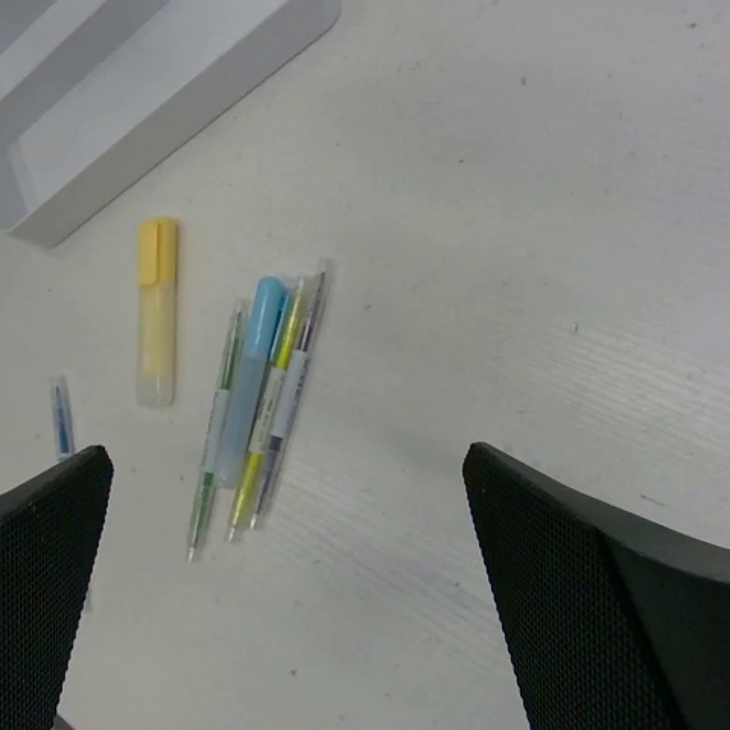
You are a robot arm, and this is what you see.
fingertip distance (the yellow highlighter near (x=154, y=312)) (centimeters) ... 23.7
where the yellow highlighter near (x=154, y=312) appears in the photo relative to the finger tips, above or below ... above
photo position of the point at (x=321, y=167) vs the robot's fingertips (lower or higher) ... higher
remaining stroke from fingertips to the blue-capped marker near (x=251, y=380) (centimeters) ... 12.7
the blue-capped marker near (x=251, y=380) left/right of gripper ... left
